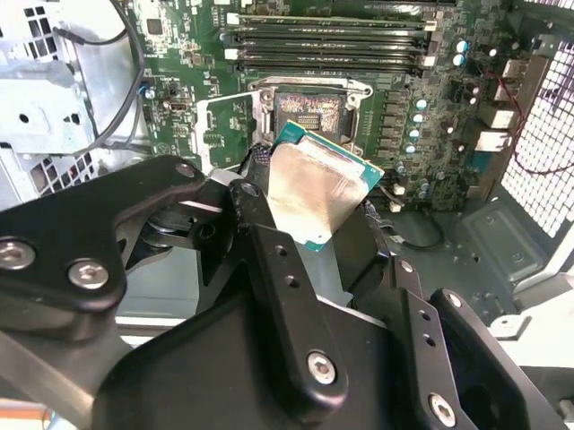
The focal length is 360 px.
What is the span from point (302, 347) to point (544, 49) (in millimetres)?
292

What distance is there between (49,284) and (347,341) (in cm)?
5.9

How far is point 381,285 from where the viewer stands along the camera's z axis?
0.364ft

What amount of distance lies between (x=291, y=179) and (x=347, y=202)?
0.025 meters

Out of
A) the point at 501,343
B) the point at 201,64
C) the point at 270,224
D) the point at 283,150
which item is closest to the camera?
the point at 270,224

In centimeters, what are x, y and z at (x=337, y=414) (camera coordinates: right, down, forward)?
(0.9, 3.5, 6.2)

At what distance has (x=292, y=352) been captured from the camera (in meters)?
0.062

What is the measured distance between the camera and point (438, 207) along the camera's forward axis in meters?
0.358

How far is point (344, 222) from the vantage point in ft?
0.503

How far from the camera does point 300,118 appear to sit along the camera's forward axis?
1.004 feet

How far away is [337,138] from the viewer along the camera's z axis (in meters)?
0.315

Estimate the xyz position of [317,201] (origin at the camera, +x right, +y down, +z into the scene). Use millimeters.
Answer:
(13, -5, 148)

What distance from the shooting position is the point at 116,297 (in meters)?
0.060

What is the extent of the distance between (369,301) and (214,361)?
0.202 ft

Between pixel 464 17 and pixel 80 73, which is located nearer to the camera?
pixel 464 17

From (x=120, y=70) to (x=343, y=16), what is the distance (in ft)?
0.621

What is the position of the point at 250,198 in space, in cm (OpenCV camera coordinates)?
(-1.1, -0.5, 10.9)

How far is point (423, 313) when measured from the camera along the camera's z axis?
0.093m

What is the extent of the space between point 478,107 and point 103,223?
31.4 centimetres

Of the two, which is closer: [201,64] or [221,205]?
[221,205]

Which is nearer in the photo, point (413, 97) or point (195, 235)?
point (195, 235)

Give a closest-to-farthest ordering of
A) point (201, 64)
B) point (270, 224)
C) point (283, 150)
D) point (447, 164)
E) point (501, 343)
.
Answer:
1. point (270, 224)
2. point (283, 150)
3. point (501, 343)
4. point (201, 64)
5. point (447, 164)

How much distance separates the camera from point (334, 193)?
14.5 centimetres
